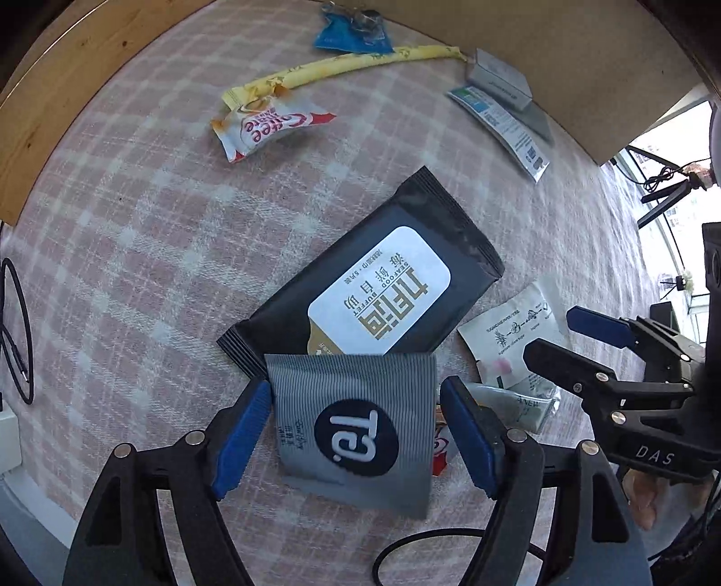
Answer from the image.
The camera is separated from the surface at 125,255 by 10 cm.
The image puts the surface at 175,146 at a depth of 12 cm.
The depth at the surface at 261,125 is 12 cm.
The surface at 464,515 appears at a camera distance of 13 cm.
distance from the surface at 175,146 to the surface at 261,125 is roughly 6 cm
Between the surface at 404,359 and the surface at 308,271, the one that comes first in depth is the surface at 404,359.
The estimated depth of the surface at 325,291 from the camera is 12 cm.
